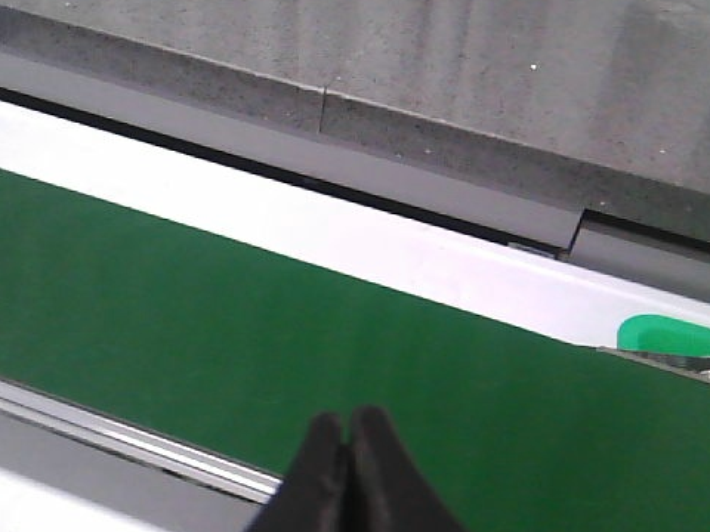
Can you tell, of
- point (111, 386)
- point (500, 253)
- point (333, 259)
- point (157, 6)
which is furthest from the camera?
point (157, 6)

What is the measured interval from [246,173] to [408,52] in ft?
0.604

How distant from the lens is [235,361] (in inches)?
14.51

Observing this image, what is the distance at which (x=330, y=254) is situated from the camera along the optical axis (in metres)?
0.562

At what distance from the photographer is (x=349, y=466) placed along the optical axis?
92 mm

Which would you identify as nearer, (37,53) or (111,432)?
(111,432)

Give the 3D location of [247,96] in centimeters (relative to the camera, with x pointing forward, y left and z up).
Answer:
(59.1, 8.7, 13.7)

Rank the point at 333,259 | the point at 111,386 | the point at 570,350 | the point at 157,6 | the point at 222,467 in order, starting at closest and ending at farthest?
the point at 222,467
the point at 111,386
the point at 570,350
the point at 333,259
the point at 157,6

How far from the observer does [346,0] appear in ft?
2.442

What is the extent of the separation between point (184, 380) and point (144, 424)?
3.1 centimetres

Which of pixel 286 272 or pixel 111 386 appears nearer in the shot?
pixel 111 386

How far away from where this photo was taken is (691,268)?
584 millimetres

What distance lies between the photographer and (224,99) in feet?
1.967

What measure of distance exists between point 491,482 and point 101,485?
19.9 centimetres

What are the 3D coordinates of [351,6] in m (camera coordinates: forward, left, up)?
(0.734, 0.004, 0.260)

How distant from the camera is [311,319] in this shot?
40.1 centimetres

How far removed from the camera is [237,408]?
0.344 meters

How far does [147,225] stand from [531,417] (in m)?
0.252

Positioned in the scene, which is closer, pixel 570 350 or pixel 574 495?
pixel 574 495

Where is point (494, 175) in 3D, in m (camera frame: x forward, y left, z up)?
(0.570, -0.109, 0.071)

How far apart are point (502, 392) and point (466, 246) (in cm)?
23.8

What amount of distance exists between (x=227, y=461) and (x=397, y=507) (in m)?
0.255

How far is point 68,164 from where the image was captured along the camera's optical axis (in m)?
0.605
